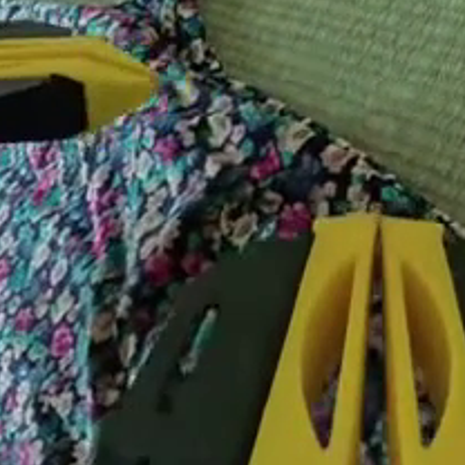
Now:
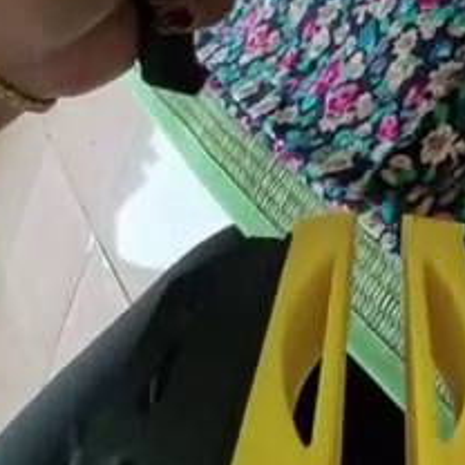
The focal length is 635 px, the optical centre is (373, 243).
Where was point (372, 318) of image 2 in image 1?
out of view
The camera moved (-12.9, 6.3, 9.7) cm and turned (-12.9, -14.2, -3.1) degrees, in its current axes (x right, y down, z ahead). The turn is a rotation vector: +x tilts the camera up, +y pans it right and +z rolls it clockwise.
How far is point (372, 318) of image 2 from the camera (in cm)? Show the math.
Same point in image 1: out of view, so can't triangulate
Estimated depth ~ 24.7 cm
